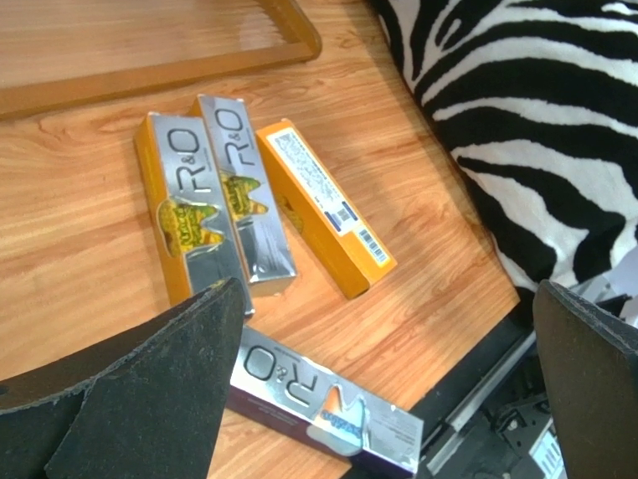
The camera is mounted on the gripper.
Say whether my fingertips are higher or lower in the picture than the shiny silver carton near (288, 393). Higher
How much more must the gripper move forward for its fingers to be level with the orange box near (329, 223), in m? Around 0.252 metres
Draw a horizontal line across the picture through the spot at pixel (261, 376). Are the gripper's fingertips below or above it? Above
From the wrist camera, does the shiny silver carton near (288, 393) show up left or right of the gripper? Left
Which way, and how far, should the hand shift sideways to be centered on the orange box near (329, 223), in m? Left 0.060 metres
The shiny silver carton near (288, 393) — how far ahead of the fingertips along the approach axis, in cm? Around 8.4 centimetres
